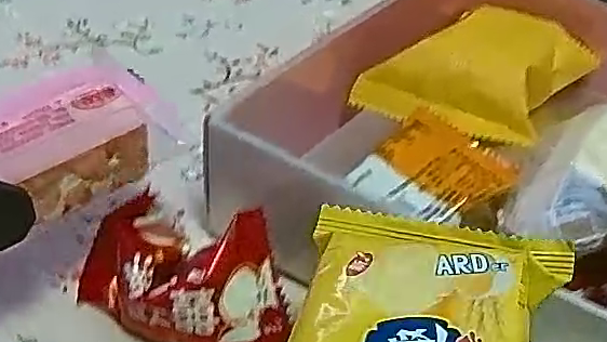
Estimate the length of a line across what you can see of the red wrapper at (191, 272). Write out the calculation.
Actual span ≈ 6.0 cm
Opposite edges: (92, 245), (283, 297)
Apparent span = √((283 - 92)² + (297 - 245)²) = 198 px
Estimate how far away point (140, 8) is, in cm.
39.7
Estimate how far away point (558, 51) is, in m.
0.341
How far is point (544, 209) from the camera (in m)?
0.255
